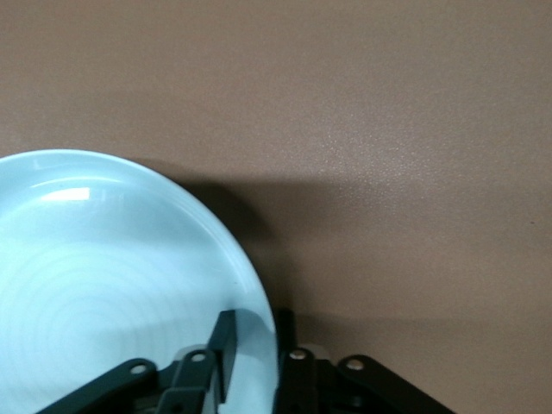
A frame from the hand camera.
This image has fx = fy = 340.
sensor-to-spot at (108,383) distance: 10.2 centimeters.
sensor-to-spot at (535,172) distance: 14.7 centimeters.
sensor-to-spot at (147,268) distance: 14.8 centimeters.
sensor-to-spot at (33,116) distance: 15.6 centimeters.
